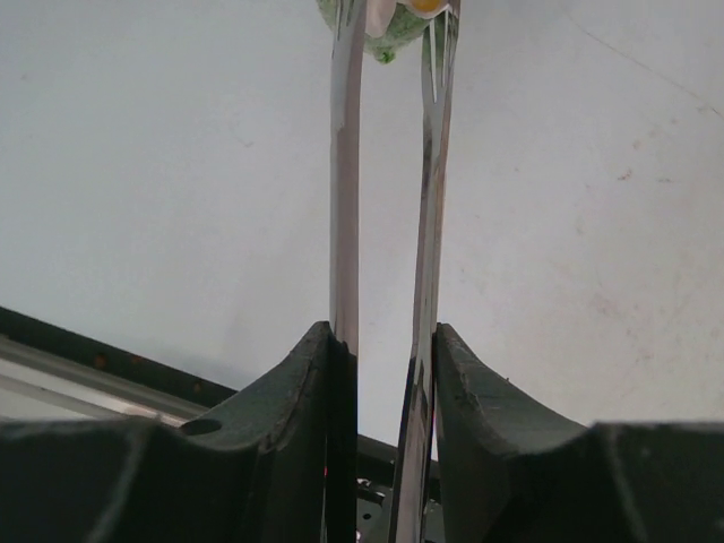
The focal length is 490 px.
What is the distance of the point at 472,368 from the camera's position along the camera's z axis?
10.4 centimetres

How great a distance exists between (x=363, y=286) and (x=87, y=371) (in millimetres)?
185

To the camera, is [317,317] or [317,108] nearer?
[317,108]

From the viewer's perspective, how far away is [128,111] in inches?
10.59

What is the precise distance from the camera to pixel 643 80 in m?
0.28

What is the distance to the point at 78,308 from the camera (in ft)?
1.01

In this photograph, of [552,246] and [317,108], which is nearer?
[317,108]

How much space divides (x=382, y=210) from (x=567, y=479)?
26.3 centimetres

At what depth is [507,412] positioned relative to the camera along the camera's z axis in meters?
0.08

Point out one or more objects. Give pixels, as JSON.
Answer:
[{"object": "green cake", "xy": [389, 39]}]

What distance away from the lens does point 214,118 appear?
0.27 meters

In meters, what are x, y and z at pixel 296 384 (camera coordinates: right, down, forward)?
(-0.012, 0.022, 0.095)

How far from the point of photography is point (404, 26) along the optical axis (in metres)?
0.18

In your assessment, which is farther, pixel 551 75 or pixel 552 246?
pixel 552 246

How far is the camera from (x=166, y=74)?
0.26 m

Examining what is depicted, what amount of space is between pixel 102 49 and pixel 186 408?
22.1 cm

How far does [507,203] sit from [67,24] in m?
0.26

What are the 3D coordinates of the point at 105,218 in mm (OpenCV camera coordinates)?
(-147, -30, 289)
